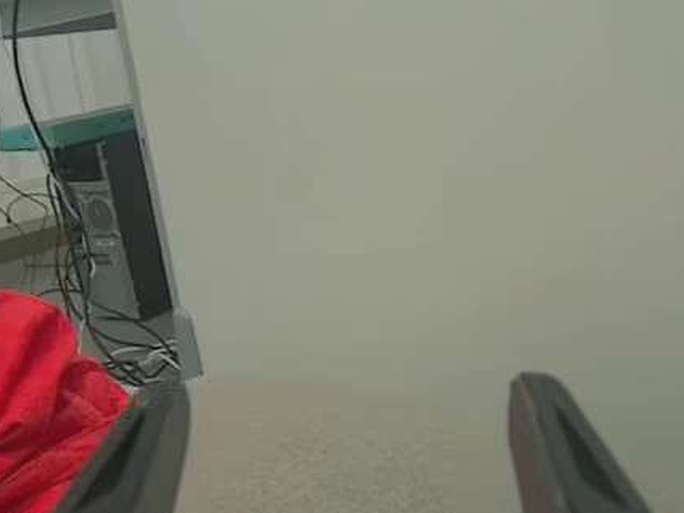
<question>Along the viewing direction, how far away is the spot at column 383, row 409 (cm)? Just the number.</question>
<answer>52.0</answer>
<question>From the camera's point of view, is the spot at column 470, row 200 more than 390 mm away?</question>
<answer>yes</answer>
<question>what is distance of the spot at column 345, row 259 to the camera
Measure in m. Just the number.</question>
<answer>0.909</answer>
